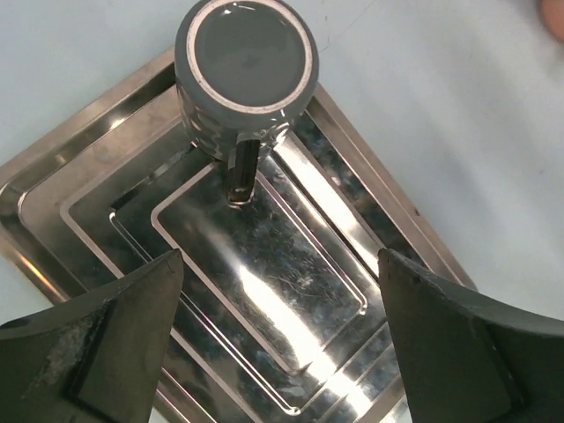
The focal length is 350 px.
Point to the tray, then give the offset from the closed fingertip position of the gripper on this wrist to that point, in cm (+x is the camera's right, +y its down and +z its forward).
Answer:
(264, 264), offset (-1.4, 2.3, 12.7)

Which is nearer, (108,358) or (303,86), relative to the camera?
(108,358)

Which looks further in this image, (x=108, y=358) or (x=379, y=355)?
(x=379, y=355)

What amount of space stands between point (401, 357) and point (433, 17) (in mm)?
319

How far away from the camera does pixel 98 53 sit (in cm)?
25.4

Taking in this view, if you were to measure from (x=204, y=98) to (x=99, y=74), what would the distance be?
0.124 m

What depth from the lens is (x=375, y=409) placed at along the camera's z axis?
0.960ft

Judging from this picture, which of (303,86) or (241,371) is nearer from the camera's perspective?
(303,86)

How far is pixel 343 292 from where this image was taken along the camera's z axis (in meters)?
0.291

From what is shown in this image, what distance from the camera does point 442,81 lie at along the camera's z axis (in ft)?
1.040

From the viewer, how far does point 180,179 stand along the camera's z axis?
0.264 m

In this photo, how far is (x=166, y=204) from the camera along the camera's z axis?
0.261 metres

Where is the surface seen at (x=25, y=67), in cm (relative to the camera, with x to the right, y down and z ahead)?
(-18.6, -10.5, 24.3)

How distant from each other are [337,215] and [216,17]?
0.172 m

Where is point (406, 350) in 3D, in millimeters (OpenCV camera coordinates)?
(41, 46, 115)

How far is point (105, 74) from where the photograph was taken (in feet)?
0.834

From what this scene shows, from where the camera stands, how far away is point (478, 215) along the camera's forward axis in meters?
0.323

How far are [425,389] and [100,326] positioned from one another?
9.1cm
